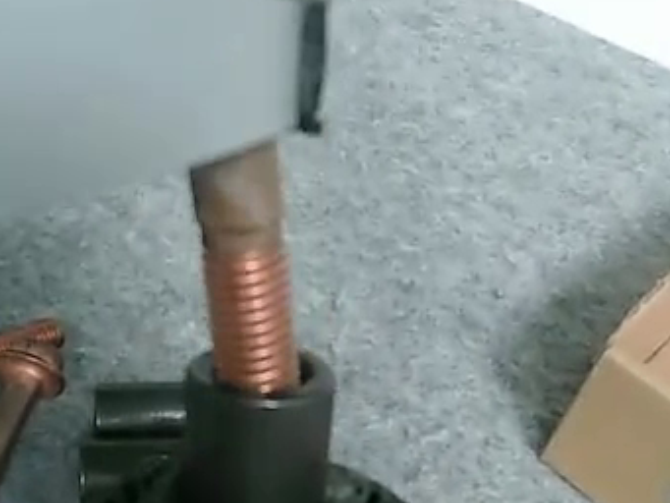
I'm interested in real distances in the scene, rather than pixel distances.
range the point at (24, 338) to the point at (311, 390) - 168 mm
range the point at (107, 376) to the point at (272, 411) - 164 mm
range the point at (18, 390) to the point at (32, 258) - 57 mm
depth difference (the point at (32, 258) farther than the point at (272, 411)) - 179 mm
the point at (311, 390) observed depth - 108 mm
